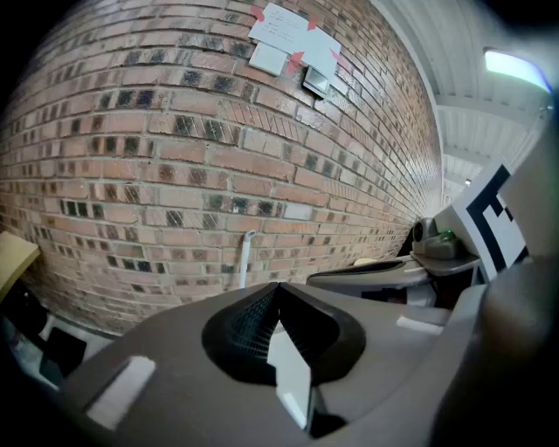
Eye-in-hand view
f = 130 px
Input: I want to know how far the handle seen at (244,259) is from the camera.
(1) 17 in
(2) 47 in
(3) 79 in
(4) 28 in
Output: 1
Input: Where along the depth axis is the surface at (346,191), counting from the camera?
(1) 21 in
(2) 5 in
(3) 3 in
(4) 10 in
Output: 1
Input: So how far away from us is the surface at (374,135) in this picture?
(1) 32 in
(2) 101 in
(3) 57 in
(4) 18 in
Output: 4
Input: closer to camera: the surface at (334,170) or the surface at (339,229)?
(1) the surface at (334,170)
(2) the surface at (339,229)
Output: 1
